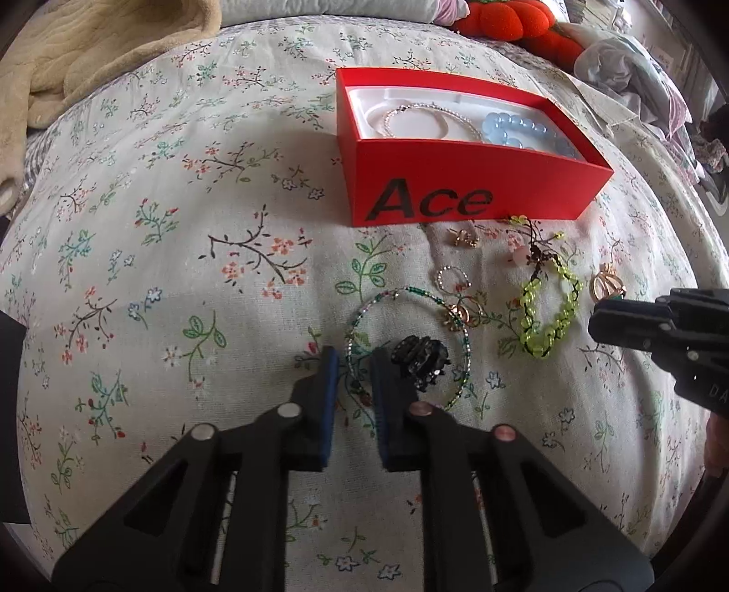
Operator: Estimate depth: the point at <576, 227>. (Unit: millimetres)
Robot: 157
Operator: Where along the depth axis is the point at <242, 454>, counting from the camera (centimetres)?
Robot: 6.2
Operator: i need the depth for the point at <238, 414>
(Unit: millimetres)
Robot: 102
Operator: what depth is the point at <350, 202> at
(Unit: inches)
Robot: 5.8
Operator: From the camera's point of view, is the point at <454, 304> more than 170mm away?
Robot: No.
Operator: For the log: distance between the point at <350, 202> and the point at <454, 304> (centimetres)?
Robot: 7.6
